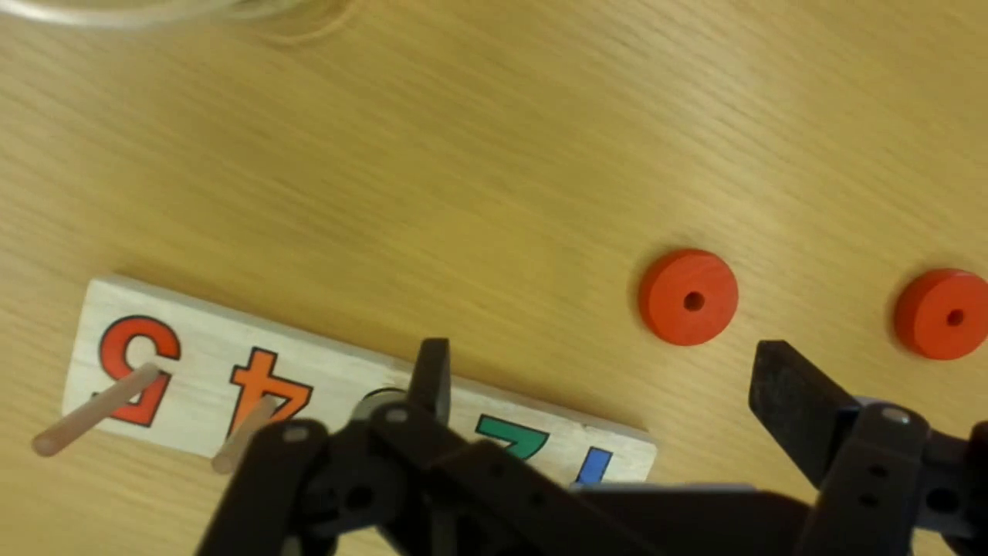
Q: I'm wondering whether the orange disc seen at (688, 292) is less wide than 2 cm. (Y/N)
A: N
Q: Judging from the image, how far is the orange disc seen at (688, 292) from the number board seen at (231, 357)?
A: 16.7 cm
